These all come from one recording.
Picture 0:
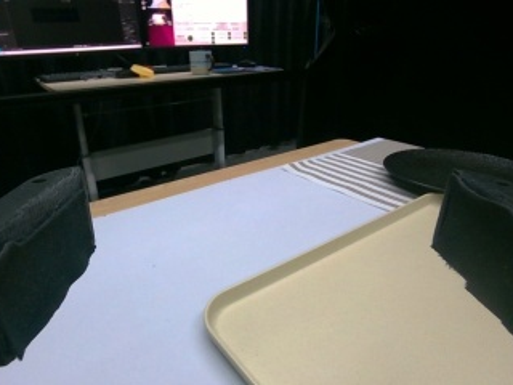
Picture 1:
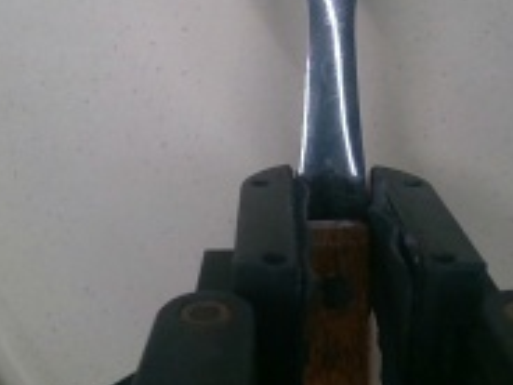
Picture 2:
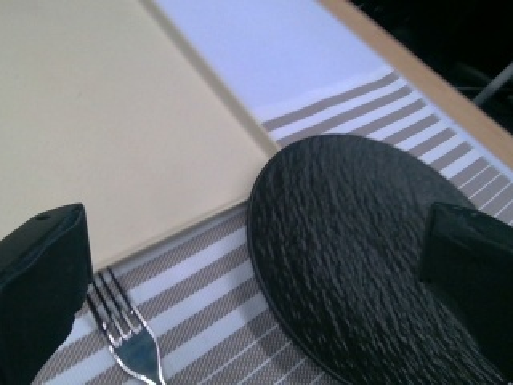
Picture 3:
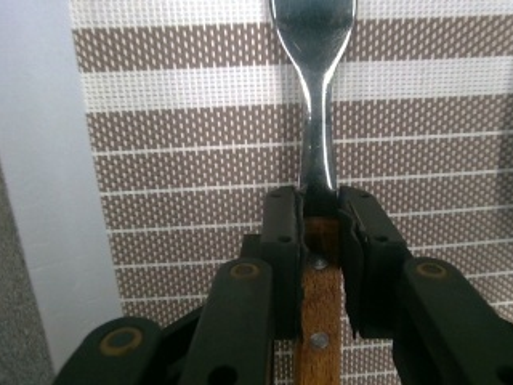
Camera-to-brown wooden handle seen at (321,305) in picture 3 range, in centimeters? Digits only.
9.0
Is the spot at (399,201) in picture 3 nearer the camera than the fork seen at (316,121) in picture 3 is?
nope
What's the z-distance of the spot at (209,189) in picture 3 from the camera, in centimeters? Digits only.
11.3
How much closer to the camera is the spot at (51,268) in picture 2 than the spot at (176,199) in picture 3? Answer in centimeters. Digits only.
4.6
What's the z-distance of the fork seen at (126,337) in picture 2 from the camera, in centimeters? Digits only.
19.4
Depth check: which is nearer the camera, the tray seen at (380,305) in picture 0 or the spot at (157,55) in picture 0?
tray seen at (380,305) in picture 0
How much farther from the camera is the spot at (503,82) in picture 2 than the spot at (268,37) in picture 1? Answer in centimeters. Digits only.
136.0
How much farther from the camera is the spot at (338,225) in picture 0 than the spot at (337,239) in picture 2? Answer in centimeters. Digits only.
15.0
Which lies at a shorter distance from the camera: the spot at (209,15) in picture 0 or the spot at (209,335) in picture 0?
spot at (209,335) in picture 0
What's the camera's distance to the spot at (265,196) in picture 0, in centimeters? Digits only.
50.1
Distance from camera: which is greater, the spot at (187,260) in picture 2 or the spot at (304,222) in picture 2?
spot at (304,222) in picture 2
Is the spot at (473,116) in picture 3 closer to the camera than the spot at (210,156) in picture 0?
yep
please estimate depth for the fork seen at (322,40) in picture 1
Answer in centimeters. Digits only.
9.2
